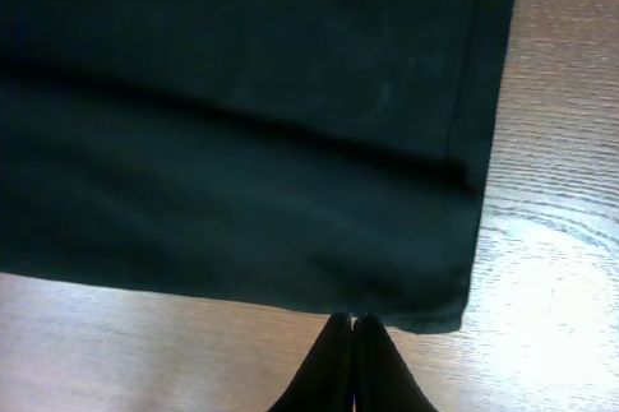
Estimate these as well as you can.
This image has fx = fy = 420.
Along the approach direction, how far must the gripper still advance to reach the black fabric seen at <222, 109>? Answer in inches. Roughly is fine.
5
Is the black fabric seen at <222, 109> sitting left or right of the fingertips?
left
